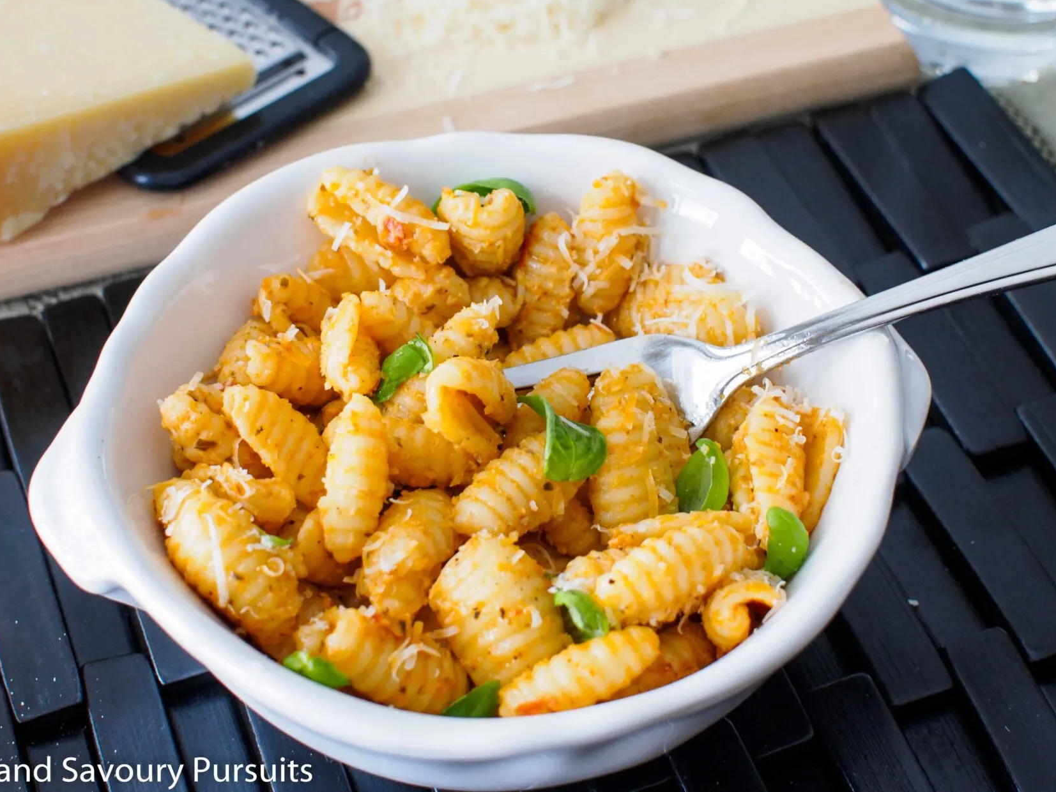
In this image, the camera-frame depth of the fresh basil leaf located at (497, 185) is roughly 393 mm.
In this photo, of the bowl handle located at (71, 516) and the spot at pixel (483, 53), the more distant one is the spot at pixel (483, 53).
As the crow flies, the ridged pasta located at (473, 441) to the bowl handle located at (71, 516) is 74 mm.
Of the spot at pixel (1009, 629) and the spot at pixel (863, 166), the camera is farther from the spot at pixel (863, 166).
